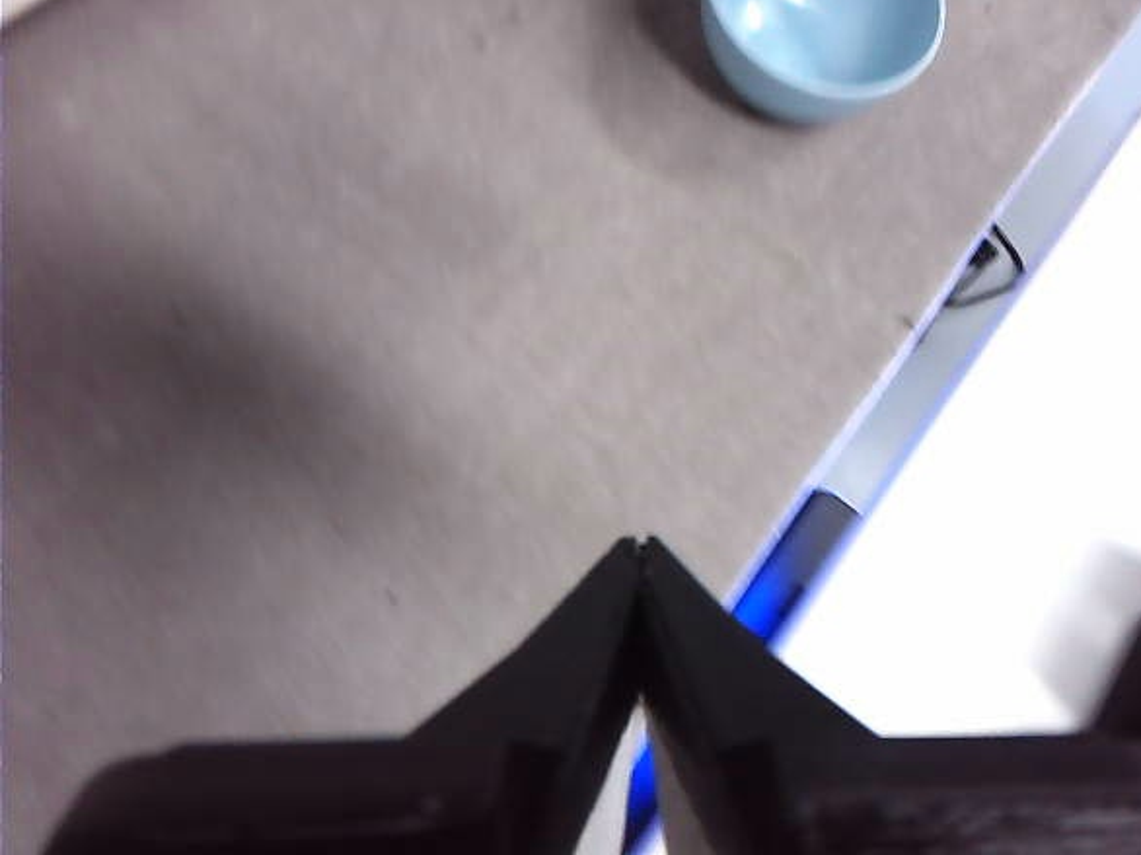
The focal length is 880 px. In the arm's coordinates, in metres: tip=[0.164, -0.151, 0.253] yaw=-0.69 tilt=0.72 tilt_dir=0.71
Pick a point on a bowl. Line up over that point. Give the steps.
Bowl: at (822, 8)
Spot straight below the gripper: (549, 671)
Offset right in the picture: about 0.135 m
Offset up in the picture: about 0.339 m
Picture right, in the arm's axes = (cos(yaw), sin(yaw)) = (cos(-0.69), sin(-0.69)) = (0.771, -0.637)
Picture up, in the arm's axes = (-sin(yaw), cos(yaw)) = (0.637, 0.771)
Move = offset right * picture right + offset up * picture up = 0.135 * (0.771, -0.637) + 0.339 * (0.637, 0.771) = (0.320, 0.175) m
Goal = tip + move = (0.164, -0.151) + (0.320, 0.175) = (0.484, 0.024) m
Distance to move = sqrt(0.320^2 + 0.175^2) = 0.365 m
Already lined up (within 0.02 m)? 0.365 >= 0.02, so no
